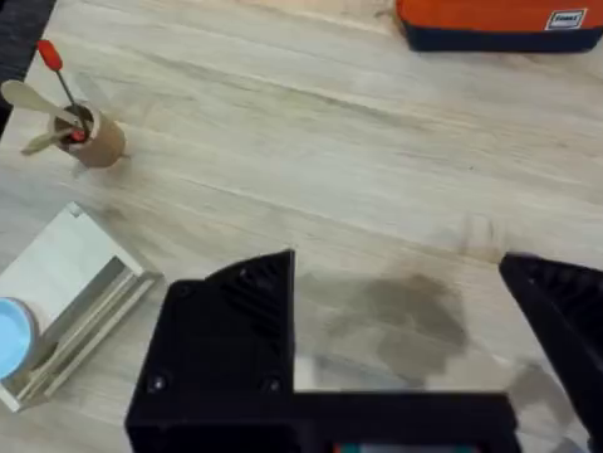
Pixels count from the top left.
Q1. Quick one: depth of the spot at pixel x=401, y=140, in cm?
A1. Estimated at 51.8 cm.

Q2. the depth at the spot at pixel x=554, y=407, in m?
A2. Around 0.453 m.

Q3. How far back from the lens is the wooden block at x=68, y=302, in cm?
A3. Depth: 45.1 cm.

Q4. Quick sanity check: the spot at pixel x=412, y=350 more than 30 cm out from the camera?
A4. Yes.

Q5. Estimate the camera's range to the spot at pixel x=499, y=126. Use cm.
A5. It's 51.4 cm away.

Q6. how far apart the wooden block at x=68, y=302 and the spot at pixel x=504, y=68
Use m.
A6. Estimated: 0.534 m.

